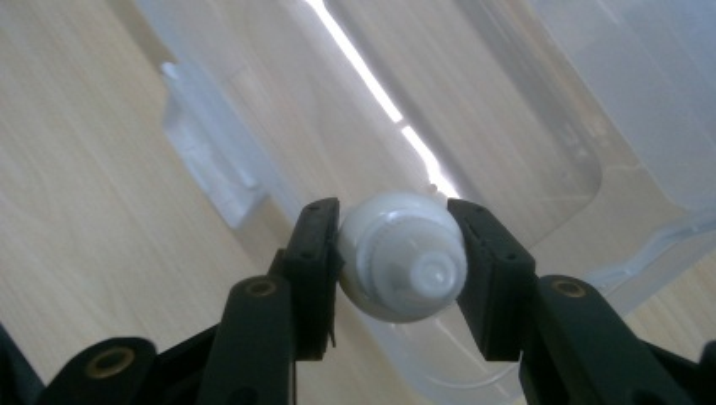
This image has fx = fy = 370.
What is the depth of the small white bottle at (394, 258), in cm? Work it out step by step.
Physical size ≈ 2.8 cm
Endpoints: (341, 258), (465, 258)
Size in pixels = 465 - 341 = 124 px
Distance from the camera = focal length × physical size / size in pixels = 370 × 2.8 / 124 = 8.4 cm
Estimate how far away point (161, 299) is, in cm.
24.3
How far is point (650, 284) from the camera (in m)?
0.25
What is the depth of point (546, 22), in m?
0.25
